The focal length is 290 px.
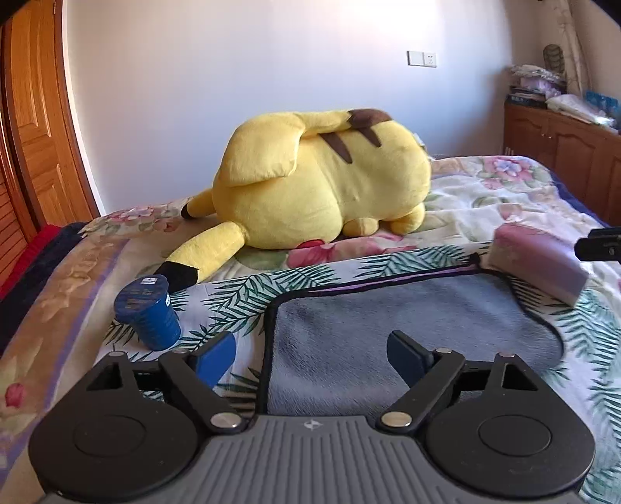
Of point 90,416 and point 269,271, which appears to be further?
point 269,271

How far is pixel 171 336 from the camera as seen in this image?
0.926 feet

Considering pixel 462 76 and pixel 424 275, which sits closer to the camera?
pixel 424 275

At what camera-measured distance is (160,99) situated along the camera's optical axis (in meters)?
1.098

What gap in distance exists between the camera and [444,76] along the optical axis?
1.167 meters

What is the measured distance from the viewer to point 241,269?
1.355ft

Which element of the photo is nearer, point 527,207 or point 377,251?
point 377,251

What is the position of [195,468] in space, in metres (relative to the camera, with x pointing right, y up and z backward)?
(-0.023, -0.039, -0.042)

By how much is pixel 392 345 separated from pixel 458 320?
6.95 inches

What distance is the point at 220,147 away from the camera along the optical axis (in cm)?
129.6

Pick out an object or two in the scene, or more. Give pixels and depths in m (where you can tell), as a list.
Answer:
- grey towel (408, 330)
- blue cup (150, 314): 0.252 m
- palm-leaf sheet (241, 295): 0.352 m

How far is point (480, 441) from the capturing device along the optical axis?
0.047m

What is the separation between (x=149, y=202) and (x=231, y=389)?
1.504 m

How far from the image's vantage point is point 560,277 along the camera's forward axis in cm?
26.3

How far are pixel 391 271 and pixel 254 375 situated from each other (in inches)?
8.38

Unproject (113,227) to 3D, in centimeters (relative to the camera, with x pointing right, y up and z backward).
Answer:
(-47.4, 9.7, -56.4)

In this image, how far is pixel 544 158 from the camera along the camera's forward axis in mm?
1069

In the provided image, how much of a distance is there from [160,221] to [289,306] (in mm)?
466
